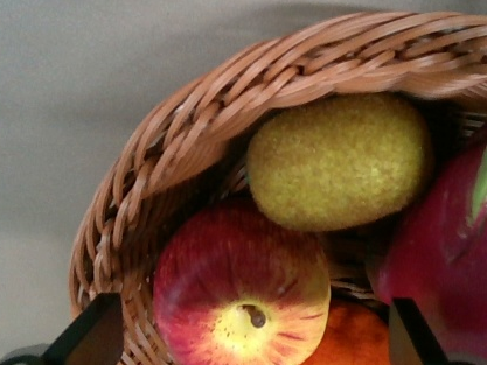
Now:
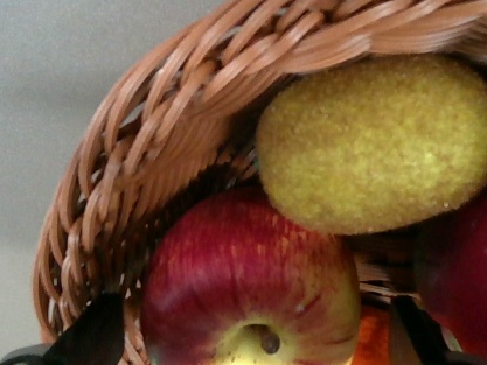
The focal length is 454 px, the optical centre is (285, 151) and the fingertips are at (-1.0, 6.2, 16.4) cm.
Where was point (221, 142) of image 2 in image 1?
[218, 160]
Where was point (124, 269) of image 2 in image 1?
[138, 265]
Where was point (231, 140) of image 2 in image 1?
[226, 159]
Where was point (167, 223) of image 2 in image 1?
[173, 227]
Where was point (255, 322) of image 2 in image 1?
[246, 302]
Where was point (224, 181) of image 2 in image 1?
[219, 192]
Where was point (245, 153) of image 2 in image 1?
[237, 169]
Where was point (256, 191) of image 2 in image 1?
[246, 201]
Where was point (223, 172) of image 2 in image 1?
[218, 184]
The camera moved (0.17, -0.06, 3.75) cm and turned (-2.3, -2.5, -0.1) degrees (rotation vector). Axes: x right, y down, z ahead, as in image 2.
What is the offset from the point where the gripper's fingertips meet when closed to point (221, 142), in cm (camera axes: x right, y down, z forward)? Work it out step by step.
Same point in image 1: (218, 160)
Lens distortion: small
Without the rotation = (218, 160) rotated by (2.3, 2.5, 0.1) degrees = (238, 142)
Parallax in x = 238 - 221 = 17 px
Pixels from centre = 238 - 285 = -47 px
Depth = (focal length * move right - pixels from centre * move ahead) / parallax = (454 * 0.17 - (-47) * 3.75) / 17 = (77.18 - (-176.25)) / 17 = 253.43 / 17 = 14.9 cm
Right of the camera = (x - centre x) * depth / focal length = (221 - 285) * 14.9 / 454 = -2.1 cm
Down from the camera = (y - centre y) * depth / focal length = (142 - 151) * 14.9 / 454 = -0.3 cm
From the fingertips = (right, down, depth) - fingertips = (-2.1, -0.3, 14.9) - (-1.0, 6.2, 16.4) = (-1.1, -6.5, -1.5) cm
Between the fingers? no
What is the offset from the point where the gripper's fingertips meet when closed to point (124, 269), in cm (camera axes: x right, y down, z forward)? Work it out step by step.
Same point in image 1: (138, 265)
Lens distortion: small
Without the rotation = (138, 265) rotated by (2.3, 2.5, 0.1) degrees = (161, 244)
Parallax in x = 161 - 124 = 37 px
Pixels from centre = 161 - 285 = -124 px
Depth = (focal length * move right - pixels from centre * move ahead) / parallax = (454 * 0.17 - (-124) * 3.75) / 37 = (77.18 - (-465)) / 37 = 542.18 / 37 = 14.7 cm
Right of the camera = (x - centre x) * depth / focal length = (124 - 285) * 14.7 / 454 = -5.2 cm
Down from the camera = (y - centre y) * depth / focal length = (269 - 151) * 14.7 / 454 = 3.8 cm
From the fingertips = (right, down, depth) - fingertips = (-5.2, 3.8, 14.7) - (-1.0, 6.2, 16.4) = (-4.2, -2.4, -1.7) cm
Between the fingers? no
